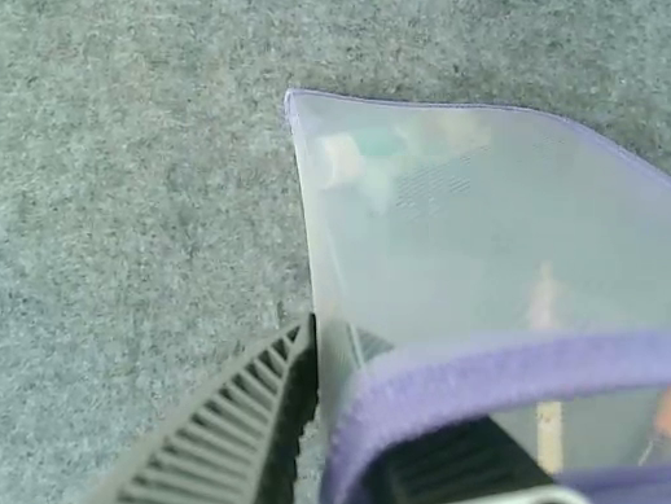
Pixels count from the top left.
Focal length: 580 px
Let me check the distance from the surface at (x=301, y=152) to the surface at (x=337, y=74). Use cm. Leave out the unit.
4.4
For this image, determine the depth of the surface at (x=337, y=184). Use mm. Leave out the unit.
266
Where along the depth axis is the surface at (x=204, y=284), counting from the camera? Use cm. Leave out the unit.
27.3
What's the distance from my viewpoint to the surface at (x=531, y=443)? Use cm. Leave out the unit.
25.7
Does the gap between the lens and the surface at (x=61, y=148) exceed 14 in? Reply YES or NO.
NO
